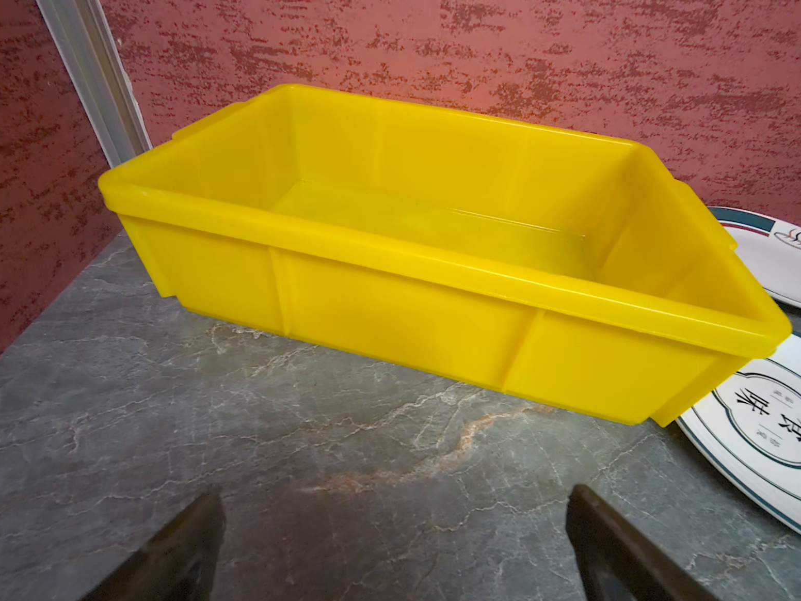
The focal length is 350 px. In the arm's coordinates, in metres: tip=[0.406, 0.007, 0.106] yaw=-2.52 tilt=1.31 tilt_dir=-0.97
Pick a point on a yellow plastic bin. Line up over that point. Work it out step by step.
Yellow plastic bin: at (407, 246)
Spot straight below the gripper: (375, 597)
Error right in the image ≈ 0.007 m
Error up in the image ≈ 0.111 m
Image right, in the arm's axes = (cos(yaw), sin(yaw)) = (cos(-2.52), sin(-2.52)) = (-0.813, -0.582)
Image up, in the arm's axes = (-sin(yaw), cos(yaw)) = (0.582, -0.813)
Move = error right × image right + error up × image up = 0.007 × (-0.813, -0.582) + 0.111 × (0.582, -0.813) = (0.059, -0.094) m
Goal = tip + move = (0.406, 0.007) + (0.059, -0.094) = (0.465, -0.087) m
Length of the move = √(0.059² + (-0.094)²) = 0.111 m
Already lined up (within 0.02 m)? 0.111 ≥ 0.02, so no
